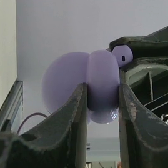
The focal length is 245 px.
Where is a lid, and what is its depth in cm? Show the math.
Position in the image: (59, 84)
Edge pixels: (43, 99), (86, 53)
Apparent span = sqrt((86 - 43)^2 + (99 - 53)^2) = 63 px
Real span ≈ 4.0 cm
Depth = focal length * real span / apparent span = 245 * 4.0 / 63 = 15.6 cm
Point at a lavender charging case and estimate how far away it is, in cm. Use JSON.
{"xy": [102, 74], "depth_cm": 14.1}
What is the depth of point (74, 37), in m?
0.810
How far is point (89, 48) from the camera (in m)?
0.832
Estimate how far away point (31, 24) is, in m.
0.777
